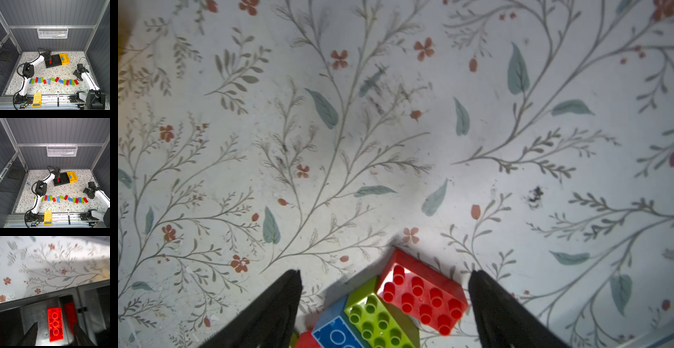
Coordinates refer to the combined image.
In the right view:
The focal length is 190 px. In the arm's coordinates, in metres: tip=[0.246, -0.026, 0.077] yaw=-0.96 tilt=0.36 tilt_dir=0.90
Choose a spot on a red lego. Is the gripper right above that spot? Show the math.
Red lego: at (421, 298)
Spot straight below the gripper: (397, 225)
Offset right in the image ≈ 0.020 m
Offset up in the image ≈ -0.048 m
Image right, in the arm's axes = (cos(yaw), sin(yaw)) = (cos(-0.96), sin(-0.96)) = (0.574, -0.819)
Image up, in the arm's axes = (-sin(yaw), cos(yaw)) = (0.819, 0.574)
Move = offset right × image right + offset up × image up = 0.020 × (0.574, -0.819) + (-0.048) × (0.819, 0.574) = (-0.028, -0.044) m
Goal = tip + move = (0.246, -0.026) + (-0.028, -0.044) = (0.218, -0.070) m
Distance to move = √((-0.028)² + (-0.044)²) = 0.052 m
Lined up (within 0.02 m)? 0.052 ≥ 0.02, so no
